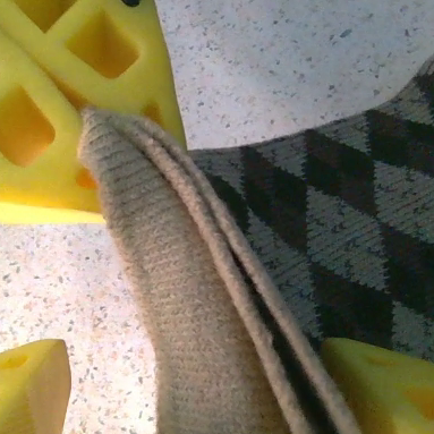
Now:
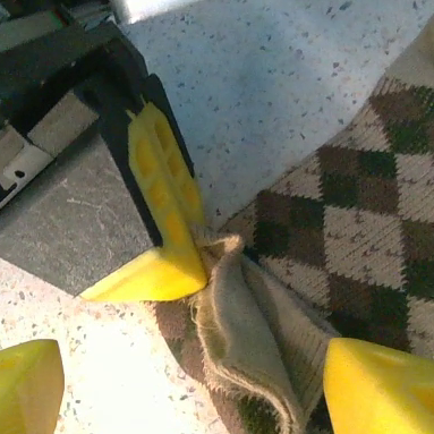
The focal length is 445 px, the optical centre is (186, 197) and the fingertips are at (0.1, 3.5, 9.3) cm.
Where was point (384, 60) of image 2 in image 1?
[375, 83]
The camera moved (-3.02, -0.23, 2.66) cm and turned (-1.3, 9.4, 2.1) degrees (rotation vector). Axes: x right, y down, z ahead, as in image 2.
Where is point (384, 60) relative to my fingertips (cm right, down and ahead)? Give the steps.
Same point in image 1: (375, 83)
Lens distortion: small
Without the rotation = (375, 83) rotated by (1.3, -9.4, -2.1) degrees = (290, 73)
Disparity in x = 290 - 384 = -94 px
Pixels from centre = 290 - 186 = 104 px
Depth = (focal length * move right - pixels from centre * move ahead) / disparity = (445 * (-3.02) - 104 * 2.66) / (-94) = (-1343.9 - 276.64) / (-94) = -1620.54 / (-94) = 17.2 cm
Right of the camera = (x - centre x) * depth / focal length = (384 - 186) * 17.2 / 445 = 7.7 cm
Down from the camera = (y - centre y) * depth / focal length = (60 - 197) * 17.2 / 445 = -5.3 cm
Offset = (right, down, depth) - fingertips = (7.7, -5.3, 17.2) - (0.1, 3.5, 9.3) = (7.6, -8.8, 7.9) cm
If I closed now, would that point be between the fingertips? no
